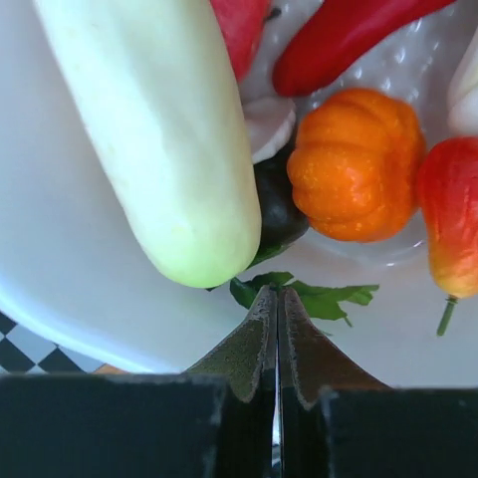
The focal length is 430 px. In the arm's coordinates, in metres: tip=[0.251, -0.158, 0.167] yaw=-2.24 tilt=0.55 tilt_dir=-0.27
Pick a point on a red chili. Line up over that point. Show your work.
Red chili: pixel (350, 24)
Going straight down, the gripper lands at: (316, 218)
Offset right in the image ≈ 0.007 m
Offset up in the image ≈ 0.094 m
Image right, in the arm's axes = (cos(yaw), sin(yaw)) = (cos(-2.24), sin(-2.24)) = (-0.620, -0.784)
Image up, in the arm's axes = (-sin(yaw), cos(yaw)) = (0.784, -0.620)
Move = offset right × image right + offset up × image up = 0.007 × (-0.620, -0.784) + 0.094 × (0.784, -0.620) = (0.069, -0.064) m
New position = tip + move = (0.251, -0.158) + (0.069, -0.064) = (0.320, -0.222) m
Distance to move = √(0.069² + (-0.064)²) = 0.094 m
Already lined up (within 0.02 m)? 0.094 ≥ 0.02, so no
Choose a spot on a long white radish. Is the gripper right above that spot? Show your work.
Long white radish: pixel (138, 49)
Going straight down, the gripper lands at: (316, 218)
Offset right in the image ≈ -0.058 m
Offset up in the image ≈ 0.078 m
Image right, in the arm's axes = (cos(yaw), sin(yaw)) = (cos(-2.24), sin(-2.24)) = (-0.620, -0.784)
Image up, in the arm's axes = (-sin(yaw), cos(yaw)) = (0.784, -0.620)
Move = offset right × image right + offset up × image up = -0.058 × (-0.620, -0.784) + 0.078 × (0.784, -0.620) = (0.097, -0.003) m
New position = tip + move = (0.251, -0.158) + (0.097, -0.003) = (0.348, -0.161) m
Distance to move = √(0.097² + (-0.003)²) = 0.097 m
Lined up (within 0.02 m)? 0.097 ≥ 0.02, so no
